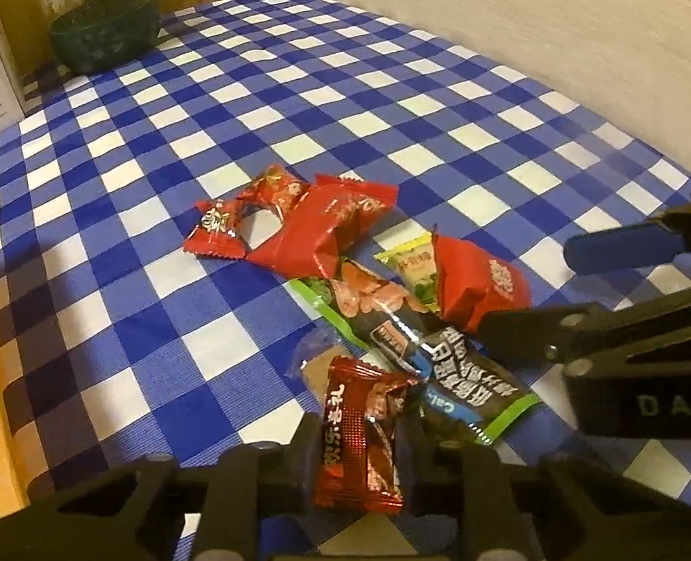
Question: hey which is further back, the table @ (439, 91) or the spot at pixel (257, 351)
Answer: the table @ (439, 91)

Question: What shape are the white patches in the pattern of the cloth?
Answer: Four-sided, roughly square

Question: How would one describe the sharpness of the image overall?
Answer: Somewhat soft and grainy

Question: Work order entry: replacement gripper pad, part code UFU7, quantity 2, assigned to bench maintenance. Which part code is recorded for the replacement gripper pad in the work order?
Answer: UFU7

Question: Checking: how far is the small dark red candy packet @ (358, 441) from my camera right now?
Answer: 14.7 centimeters

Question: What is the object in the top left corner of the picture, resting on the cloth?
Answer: A dark green bowl-like container

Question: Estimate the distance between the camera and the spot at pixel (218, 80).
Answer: 39.4 centimeters

